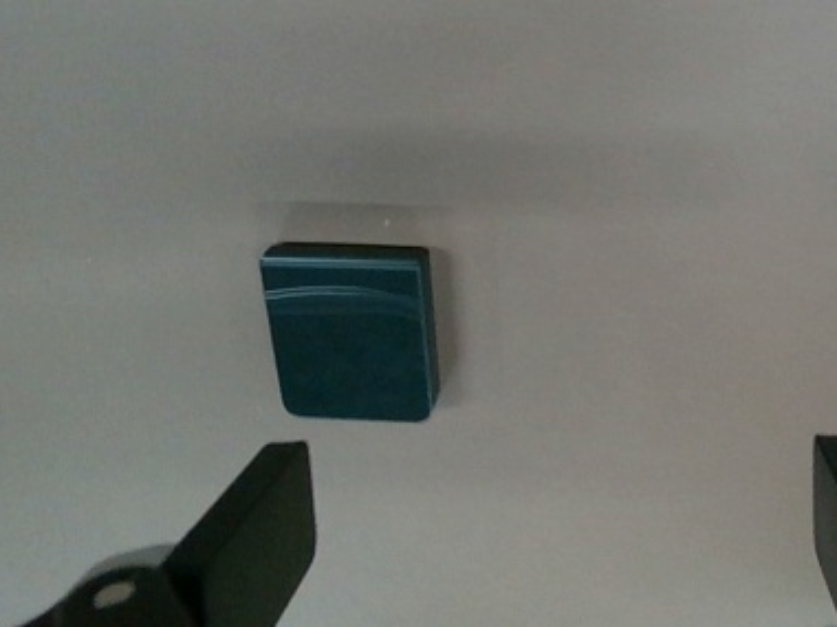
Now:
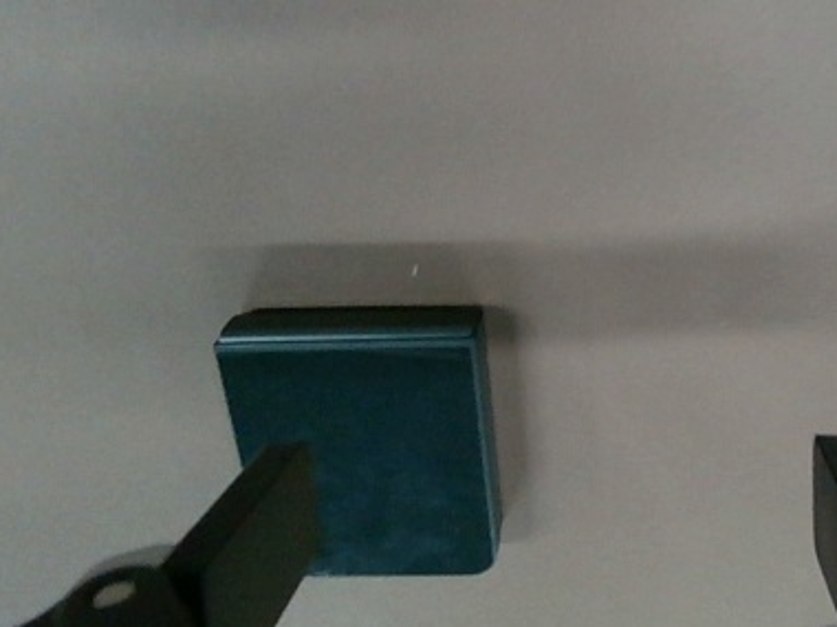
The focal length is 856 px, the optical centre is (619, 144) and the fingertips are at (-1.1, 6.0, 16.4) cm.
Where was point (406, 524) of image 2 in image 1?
[372, 384]
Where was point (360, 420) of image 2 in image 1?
[348, 312]
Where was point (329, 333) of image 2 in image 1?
[333, 256]
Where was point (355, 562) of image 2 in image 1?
[334, 408]
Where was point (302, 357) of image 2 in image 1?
[315, 268]
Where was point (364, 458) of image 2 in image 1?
[349, 339]
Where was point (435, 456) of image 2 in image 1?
[394, 340]
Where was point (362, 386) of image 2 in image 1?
[350, 290]
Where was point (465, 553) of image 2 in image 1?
[411, 407]
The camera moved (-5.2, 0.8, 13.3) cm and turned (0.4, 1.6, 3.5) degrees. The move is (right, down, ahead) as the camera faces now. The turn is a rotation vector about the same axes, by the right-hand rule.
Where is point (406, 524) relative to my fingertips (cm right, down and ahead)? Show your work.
Same point in image 1: (372, 384)
Lens distortion: small
Without the rotation = (372, 384) rotated by (-0.4, -1.6, -3.5) degrees = (361, 408)
Disparity in y = 408 - 524 = -116 px
Pixels from centre = 408 - 144 = 264 px
Depth = (focal length * move down - pixels from centre * move ahead) / disparity = (856 * 0.8 - 264 * 13.3) / (-116) = (684.8 - 3511.2) / (-116) = -2826.4 / (-116) = 24.4 cm
Right of the camera = (x - centre x) * depth / focal length = (406 - 619) * 24.4 / 856 = -6.1 cm
Down from the camera = (y - centre y) * depth / focal length = (524 - 144) * 24.4 / 856 = 10.8 cm
From the fingertips = (right, down, depth) - fingertips = (-6.1, 10.8, 24.4) - (-1.1, 6.0, 16.4) = (-5.0, 4.8, 8.0) cm
If I closed now, would that point be between the fingertips? no
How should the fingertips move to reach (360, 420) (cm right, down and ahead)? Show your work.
Same point in image 1: (348, 312)
Lens distortion: small
Without the rotation = (348, 312) rotated by (-0.4, -1.6, -3.5) degrees = (332, 337)
Disparity in y = 337 - 420 = -83 px
Pixels from centre = 337 - 144 = 193 px
Depth = (focal length * move down - pixels from centre * move ahead) / disparity = (856 * 0.8 - 193 * 13.3) / (-83) = (684.8 - 2566.9) / (-83) = -1882.1 / (-83) = 22.7 cm
Right of the camera = (x - centre x) * depth / focal length = (360 - 619) * 22.7 / 856 = -6.9 cm
Down from the camera = (y - centre y) * depth / focal length = (420 - 144) * 22.7 / 856 = 7.3 cm
From the fingertips = (right, down, depth) - fingertips = (-6.9, 7.3, 22.7) - (-1.1, 6.0, 16.4) = (-5.8, 1.3, 6.3) cm
If I closed now, would that point be between the fingertips? no
